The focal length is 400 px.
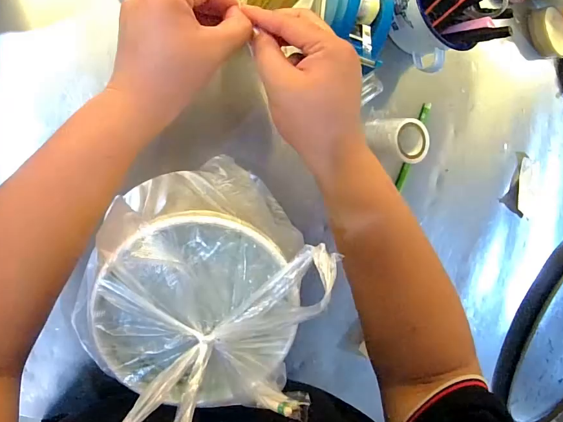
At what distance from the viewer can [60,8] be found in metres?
0.317

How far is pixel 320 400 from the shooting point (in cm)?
44.8

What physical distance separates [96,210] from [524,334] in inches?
25.85

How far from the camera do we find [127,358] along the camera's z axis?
0.205 metres

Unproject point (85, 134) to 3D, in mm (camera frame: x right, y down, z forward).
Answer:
(-110, -46, 205)

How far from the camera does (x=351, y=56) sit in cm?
24.8

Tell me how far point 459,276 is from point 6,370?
1.661ft

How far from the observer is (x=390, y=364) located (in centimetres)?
29.6

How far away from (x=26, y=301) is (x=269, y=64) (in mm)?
211

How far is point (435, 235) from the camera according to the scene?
472 millimetres

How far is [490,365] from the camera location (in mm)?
549

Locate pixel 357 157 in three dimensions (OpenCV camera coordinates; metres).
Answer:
(0.051, -0.035, 0.261)

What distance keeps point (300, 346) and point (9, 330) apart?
34.1 centimetres

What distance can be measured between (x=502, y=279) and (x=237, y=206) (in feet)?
1.513

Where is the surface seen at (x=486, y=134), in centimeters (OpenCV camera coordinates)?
(29.4, -10.8, 49.9)

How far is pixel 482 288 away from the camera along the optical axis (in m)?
0.506

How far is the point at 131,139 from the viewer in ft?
0.704
